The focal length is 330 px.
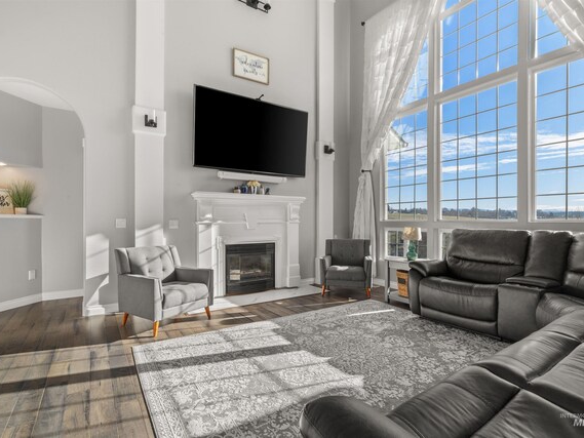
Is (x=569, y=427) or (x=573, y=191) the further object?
(x=573, y=191)

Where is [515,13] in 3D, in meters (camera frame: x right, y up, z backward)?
(2.79, 2.57, -4.21)

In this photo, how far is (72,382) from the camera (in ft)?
7.40

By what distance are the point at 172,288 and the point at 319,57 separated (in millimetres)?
4712

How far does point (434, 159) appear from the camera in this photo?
198 inches

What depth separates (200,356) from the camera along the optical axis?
2.69m

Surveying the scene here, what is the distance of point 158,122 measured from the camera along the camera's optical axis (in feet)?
13.8

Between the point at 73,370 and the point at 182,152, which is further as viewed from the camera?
the point at 182,152

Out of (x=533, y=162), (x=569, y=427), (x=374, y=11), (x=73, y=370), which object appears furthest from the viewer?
(x=374, y=11)

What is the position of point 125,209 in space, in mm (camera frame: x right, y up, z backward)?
(-2096, 116, -4068)

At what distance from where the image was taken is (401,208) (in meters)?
5.58

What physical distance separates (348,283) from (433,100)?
10.0 ft

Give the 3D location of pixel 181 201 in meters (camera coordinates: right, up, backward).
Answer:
(-1.55, 0.24, -4.52)

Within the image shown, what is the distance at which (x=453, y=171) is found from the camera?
4911 mm

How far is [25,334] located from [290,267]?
351 centimetres

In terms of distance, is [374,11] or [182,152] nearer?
[182,152]

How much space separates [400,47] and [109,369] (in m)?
5.62

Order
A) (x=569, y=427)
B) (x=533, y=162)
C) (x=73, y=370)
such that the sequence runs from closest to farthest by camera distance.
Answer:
(x=569, y=427)
(x=73, y=370)
(x=533, y=162)

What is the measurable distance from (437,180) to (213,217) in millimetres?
3393

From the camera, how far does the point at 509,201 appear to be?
425 cm

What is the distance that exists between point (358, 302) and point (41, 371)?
11.5 feet

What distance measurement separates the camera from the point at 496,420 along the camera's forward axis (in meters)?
1.15

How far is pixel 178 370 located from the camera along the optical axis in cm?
244
